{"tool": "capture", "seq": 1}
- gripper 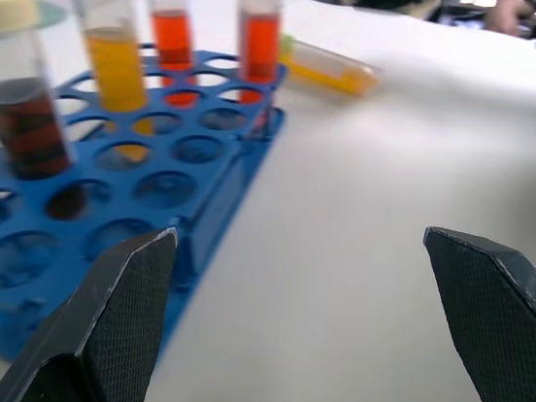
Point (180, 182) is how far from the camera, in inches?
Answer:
About 7.4 inches.
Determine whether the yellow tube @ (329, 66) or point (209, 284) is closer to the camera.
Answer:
Point (209, 284).
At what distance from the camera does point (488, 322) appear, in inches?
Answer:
About 2.9 inches.
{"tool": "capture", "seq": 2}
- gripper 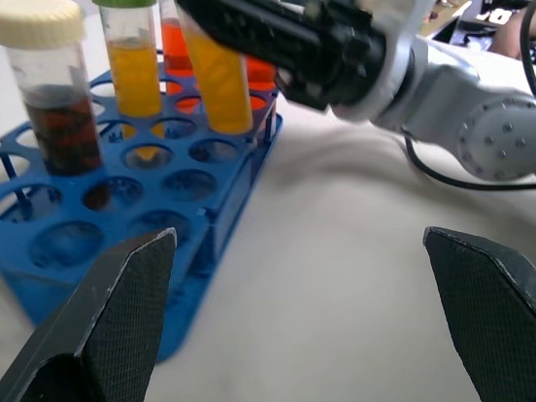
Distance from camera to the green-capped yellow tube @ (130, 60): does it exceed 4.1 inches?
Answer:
Yes.
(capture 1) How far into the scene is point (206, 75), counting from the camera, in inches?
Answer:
About 11.9 inches.
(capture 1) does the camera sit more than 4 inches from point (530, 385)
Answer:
No.
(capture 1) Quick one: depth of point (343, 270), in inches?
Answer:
About 7.9 inches.
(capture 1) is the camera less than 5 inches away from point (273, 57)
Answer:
No.
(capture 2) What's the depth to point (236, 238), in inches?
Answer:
About 9.2 inches.
